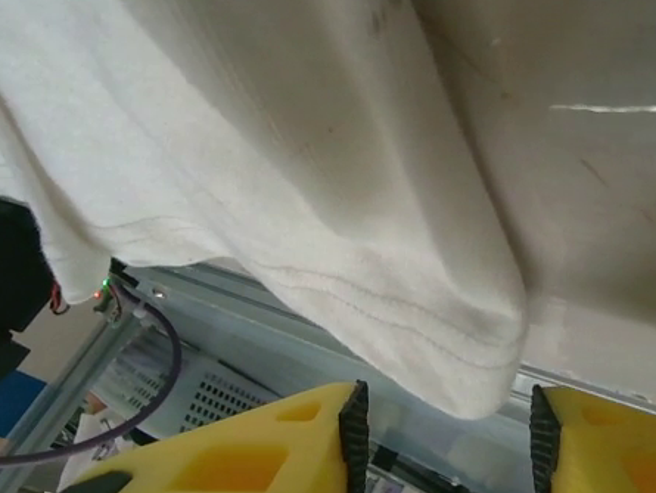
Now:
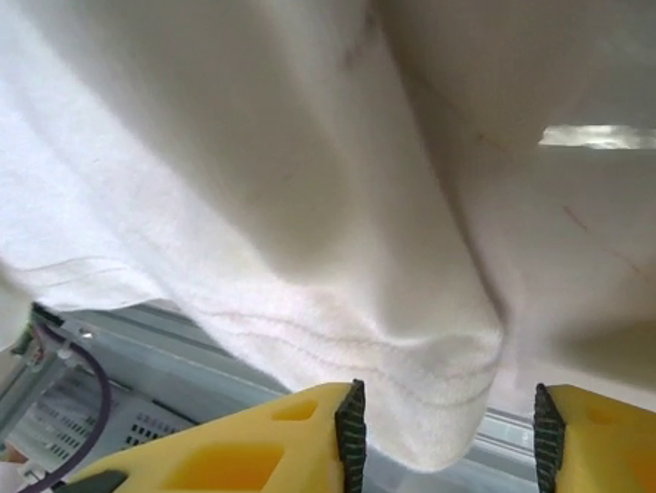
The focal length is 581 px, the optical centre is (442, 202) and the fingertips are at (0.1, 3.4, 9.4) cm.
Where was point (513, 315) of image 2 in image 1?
[541, 267]
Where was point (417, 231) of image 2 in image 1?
[446, 191]
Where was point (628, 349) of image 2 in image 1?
[653, 296]
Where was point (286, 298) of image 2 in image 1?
[335, 254]
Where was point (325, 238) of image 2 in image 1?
[366, 191]
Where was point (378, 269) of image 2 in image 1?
[413, 228]
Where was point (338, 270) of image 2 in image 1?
[380, 225]
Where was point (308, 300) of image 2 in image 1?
[355, 256]
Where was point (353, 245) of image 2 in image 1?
[391, 200]
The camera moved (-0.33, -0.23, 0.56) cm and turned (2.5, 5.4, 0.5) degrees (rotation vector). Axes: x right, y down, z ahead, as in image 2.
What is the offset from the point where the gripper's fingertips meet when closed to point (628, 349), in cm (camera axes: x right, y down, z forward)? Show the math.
In image 1: (653, 296)
Lens distortion: small
Corrected for the turn = (653, 296) rotated by (-2.5, -5.4, -0.5) degrees = (595, 318)
Shift in x = 595 - 628 = -33 px
Pixels from centre = 595 - 442 = 153 px
Depth = (focal length * move right - pixels from centre * move ahead) / shift = (581 * (-0.33) - 153 * 0.56) / (-33) = (-191.73 - 85.68) / (-33) = -277.41 / (-33) = 8.4 cm
Right of the camera = (x - centre x) * depth / focal length = (628 - 442) * 8.4 / 581 = 2.7 cm
Down from the camera = (y - centre y) * depth / focal length = (349 - 202) * 8.4 / 581 = 2.1 cm
From the fingertips = (right, down, depth) - fingertips = (2.7, 2.1, 8.4) - (0.1, 3.4, 9.4) = (2.6, -1.3, -1.0) cm
Between the fingers? maybe
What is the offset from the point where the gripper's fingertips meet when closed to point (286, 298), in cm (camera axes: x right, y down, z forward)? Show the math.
In image 1: (335, 254)
Lens distortion: small
Corrected for the turn = (335, 254) rotated by (-2.5, -5.4, -0.5) degrees = (277, 282)
Shift in y = 282 - 298 = -16 px
Pixels from centre = 282 - 202 = 80 px
Depth = (focal length * move down - pixels from centre * move ahead) / shift = (581 * (-0.23) - 80 * 0.56) / (-16) = (-133.63 - 44.8) / (-16) = -178.43 / (-16) = 11.2 cm
Right of the camera = (x - centre x) * depth / focal length = (286 - 442) * 11.2 / 581 = -3.0 cm
Down from the camera = (y - centre y) * depth / focal length = (298 - 202) * 11.2 / 581 = 1.9 cm
From the fingertips = (right, down, depth) - fingertips = (-3.0, 1.9, 11.2) - (0.1, 3.4, 9.4) = (-3.1, -1.5, 1.8) cm
Between the fingers? no
